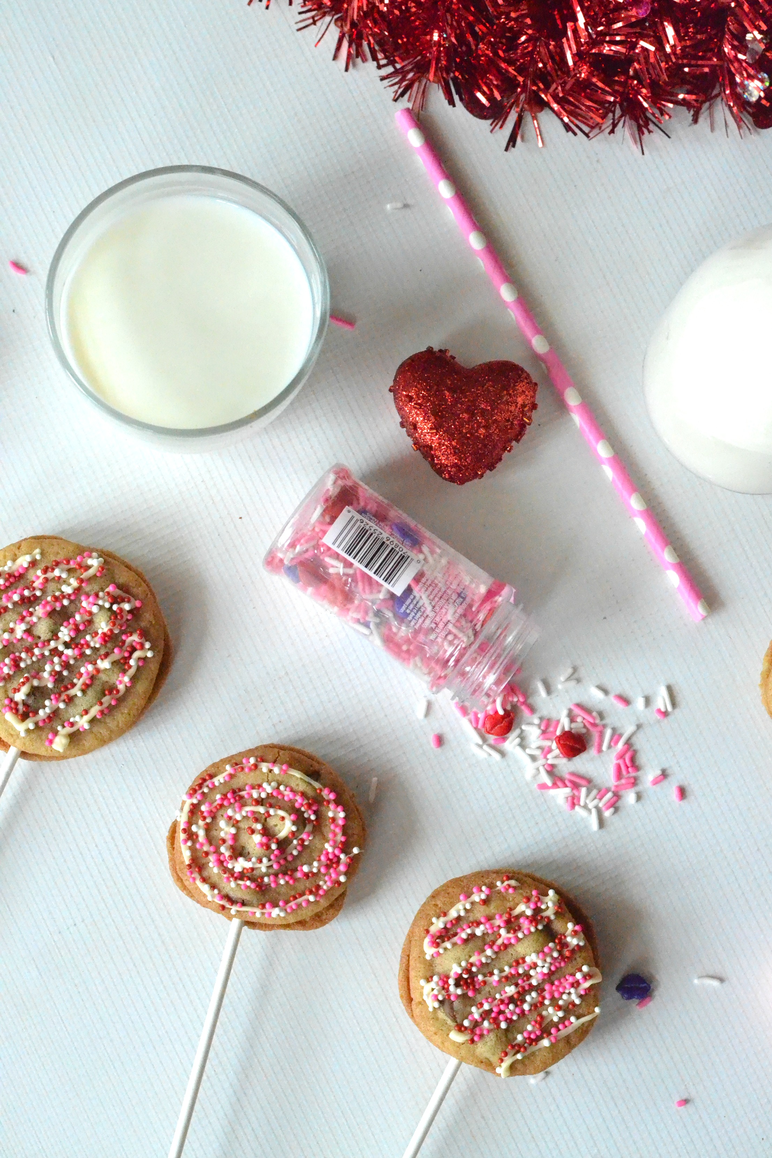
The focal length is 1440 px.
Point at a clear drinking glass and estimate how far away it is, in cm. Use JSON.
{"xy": [142, 197], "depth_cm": 45.4}
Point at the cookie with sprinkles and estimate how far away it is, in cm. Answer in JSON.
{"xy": [501, 971], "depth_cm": 47.3}
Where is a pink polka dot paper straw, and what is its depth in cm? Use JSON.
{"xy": [556, 373], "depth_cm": 48.6}
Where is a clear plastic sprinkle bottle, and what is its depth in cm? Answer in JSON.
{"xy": [403, 588], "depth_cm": 45.3}
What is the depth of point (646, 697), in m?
0.49
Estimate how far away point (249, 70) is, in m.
0.49
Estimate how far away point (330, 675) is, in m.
0.49
